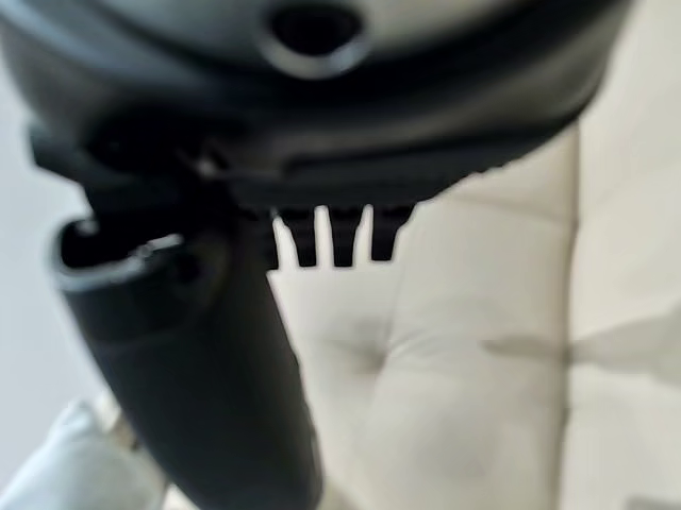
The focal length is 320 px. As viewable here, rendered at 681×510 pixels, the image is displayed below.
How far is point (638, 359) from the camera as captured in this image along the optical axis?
0.804 ft

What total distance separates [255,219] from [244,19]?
4.0 centimetres

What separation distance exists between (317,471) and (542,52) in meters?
0.100

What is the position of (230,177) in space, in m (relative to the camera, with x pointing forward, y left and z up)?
(0.056, 0.019, 0.015)

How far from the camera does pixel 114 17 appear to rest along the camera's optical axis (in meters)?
0.037

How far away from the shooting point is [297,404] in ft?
0.233

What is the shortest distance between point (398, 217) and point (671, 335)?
0.257 metres

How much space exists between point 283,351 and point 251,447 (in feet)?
0.064

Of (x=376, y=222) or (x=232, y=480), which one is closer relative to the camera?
(x=232, y=480)

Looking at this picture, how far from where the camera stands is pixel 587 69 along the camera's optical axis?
4.9 centimetres

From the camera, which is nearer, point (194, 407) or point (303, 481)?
point (194, 407)

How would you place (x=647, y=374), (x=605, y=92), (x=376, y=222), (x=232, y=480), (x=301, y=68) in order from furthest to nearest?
(x=605, y=92), (x=647, y=374), (x=376, y=222), (x=232, y=480), (x=301, y=68)

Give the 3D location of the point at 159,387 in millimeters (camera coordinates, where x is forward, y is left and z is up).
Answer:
(52, 29, -20)

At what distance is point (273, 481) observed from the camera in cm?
7.1

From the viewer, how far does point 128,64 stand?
0.130ft

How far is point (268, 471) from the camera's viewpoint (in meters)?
0.069

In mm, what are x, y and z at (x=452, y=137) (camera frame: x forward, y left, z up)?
(51, -18, 21)

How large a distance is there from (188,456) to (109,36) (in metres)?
0.067

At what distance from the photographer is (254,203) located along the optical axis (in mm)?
65

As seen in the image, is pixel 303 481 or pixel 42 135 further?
pixel 303 481

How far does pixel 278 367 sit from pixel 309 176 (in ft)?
0.123

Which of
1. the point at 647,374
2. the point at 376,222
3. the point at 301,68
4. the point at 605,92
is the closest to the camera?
the point at 301,68

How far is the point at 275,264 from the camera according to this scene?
0.420 feet
